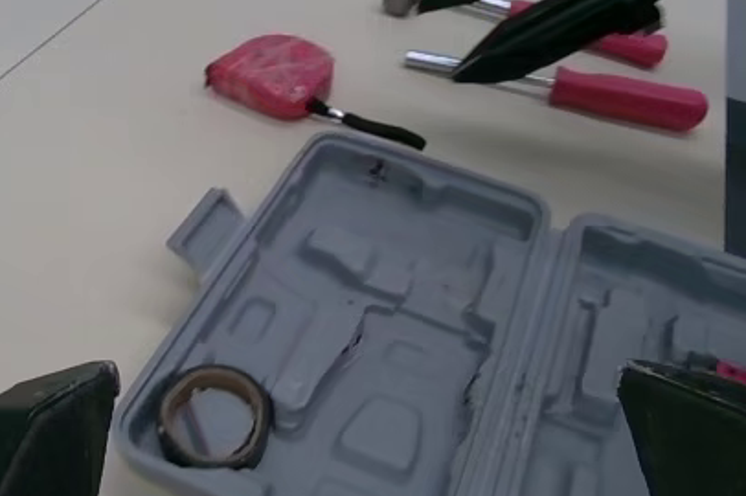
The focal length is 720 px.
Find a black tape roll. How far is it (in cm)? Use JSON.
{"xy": [214, 377], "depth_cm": 26.2}
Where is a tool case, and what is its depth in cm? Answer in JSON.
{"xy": [438, 340], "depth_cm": 29.5}
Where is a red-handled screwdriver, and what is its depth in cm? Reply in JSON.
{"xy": [649, 103], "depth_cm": 40.8}
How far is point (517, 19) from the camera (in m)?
0.305
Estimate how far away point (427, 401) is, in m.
0.276
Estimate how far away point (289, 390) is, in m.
0.262
